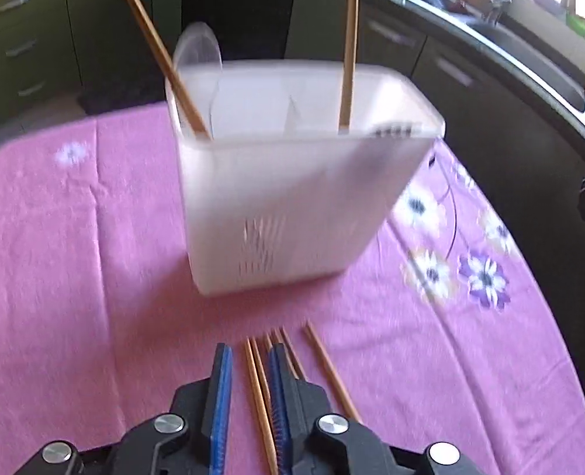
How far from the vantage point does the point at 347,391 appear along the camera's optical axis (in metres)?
0.248

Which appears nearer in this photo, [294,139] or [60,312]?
[294,139]

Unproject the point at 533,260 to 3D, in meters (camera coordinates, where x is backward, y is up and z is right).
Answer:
(-0.705, -0.039, 0.568)

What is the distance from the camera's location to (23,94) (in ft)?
3.913

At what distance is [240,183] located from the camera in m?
0.168

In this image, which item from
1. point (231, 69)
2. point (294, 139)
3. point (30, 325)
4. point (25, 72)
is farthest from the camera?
point (25, 72)

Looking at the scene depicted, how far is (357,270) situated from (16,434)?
1.017 feet

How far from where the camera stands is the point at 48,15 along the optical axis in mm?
1016

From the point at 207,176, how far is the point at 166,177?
0.647 ft

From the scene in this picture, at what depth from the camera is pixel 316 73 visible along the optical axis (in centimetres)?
19.6

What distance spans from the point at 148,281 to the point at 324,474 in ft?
0.777

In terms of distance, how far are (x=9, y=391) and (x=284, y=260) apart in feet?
0.768

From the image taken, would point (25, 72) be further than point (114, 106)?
No

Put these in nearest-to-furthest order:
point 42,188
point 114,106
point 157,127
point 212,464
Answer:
1. point 212,464
2. point 42,188
3. point 157,127
4. point 114,106

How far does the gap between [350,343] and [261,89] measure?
194 millimetres

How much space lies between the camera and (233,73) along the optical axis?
0.586ft

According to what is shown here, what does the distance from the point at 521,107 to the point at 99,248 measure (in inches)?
29.25

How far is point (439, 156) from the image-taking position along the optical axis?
0.445 metres

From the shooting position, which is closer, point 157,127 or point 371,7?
point 157,127

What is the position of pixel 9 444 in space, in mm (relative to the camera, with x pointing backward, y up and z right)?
(-165, -146, -200)

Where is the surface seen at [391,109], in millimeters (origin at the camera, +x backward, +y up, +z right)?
(-216, 82, 65)

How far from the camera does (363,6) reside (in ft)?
2.368

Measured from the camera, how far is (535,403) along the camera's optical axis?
269 millimetres
